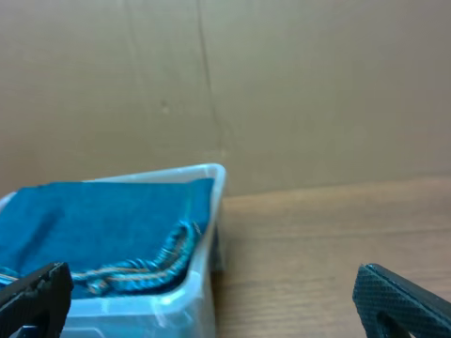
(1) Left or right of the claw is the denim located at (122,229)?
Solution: Looks like left.
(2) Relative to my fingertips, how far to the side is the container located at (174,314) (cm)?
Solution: It's 3.0 centimeters left.
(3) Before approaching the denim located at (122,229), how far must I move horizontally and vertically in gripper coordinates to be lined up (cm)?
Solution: Move 11.6 centimeters left and 16.1 centimeters down.
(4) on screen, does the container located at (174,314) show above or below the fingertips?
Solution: The container located at (174,314) appears below the fingertips in the picture.
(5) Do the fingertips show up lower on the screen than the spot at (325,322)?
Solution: No.
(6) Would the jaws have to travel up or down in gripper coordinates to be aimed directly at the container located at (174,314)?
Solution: It's down in the gripper's frame.
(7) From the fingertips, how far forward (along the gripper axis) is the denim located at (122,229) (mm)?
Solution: About 248 millimeters, forward only.
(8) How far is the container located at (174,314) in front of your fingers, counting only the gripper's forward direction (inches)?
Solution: 3.8 inches along the approach axis.
